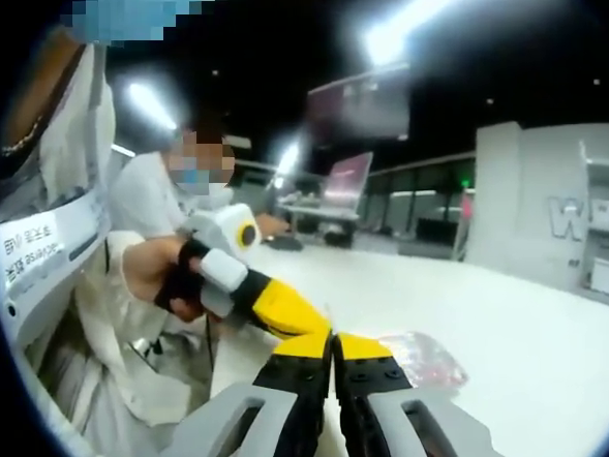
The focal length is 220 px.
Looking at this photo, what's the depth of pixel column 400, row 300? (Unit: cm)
About 31.6 cm from the camera.
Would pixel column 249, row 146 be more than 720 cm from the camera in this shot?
No.
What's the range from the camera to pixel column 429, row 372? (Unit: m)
0.121 m or so.
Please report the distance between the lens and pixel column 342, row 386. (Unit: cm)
The camera is 6.6 cm from pixel column 342, row 386.
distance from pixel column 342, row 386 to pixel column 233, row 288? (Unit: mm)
About 99 mm.
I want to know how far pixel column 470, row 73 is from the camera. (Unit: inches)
Somewhere near 57.1 in.
